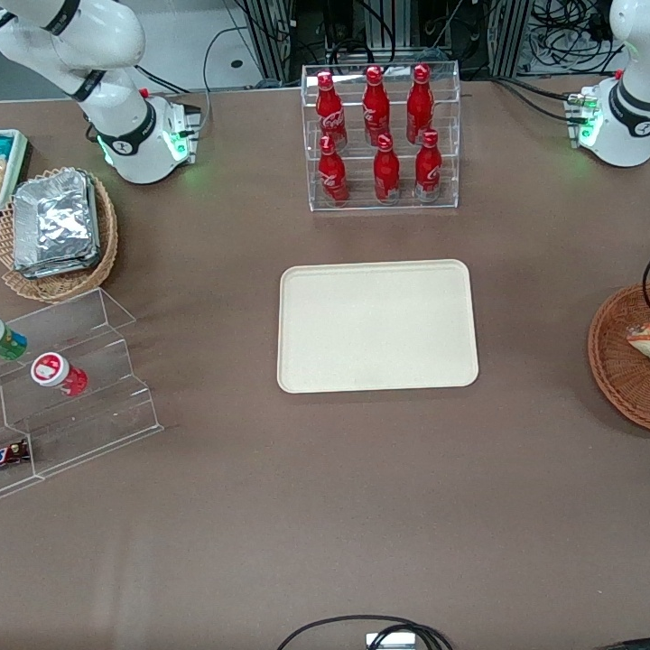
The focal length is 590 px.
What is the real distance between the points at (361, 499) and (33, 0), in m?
0.926
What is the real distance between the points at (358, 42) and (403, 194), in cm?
114.7
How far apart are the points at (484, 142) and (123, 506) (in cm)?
102.2
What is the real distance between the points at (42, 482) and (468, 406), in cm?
77.4
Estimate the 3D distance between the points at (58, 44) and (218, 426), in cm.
68.4
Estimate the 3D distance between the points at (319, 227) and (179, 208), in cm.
31.1
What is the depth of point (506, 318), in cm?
114.1
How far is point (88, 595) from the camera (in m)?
0.984
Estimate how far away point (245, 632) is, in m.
0.953
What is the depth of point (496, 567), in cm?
97.3
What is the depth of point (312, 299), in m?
1.177
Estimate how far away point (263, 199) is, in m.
1.277
